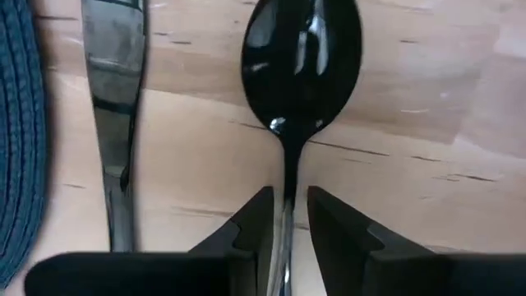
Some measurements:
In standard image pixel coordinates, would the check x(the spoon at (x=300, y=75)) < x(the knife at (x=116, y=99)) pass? no
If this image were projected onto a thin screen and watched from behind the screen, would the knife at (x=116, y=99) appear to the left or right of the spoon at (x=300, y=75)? right
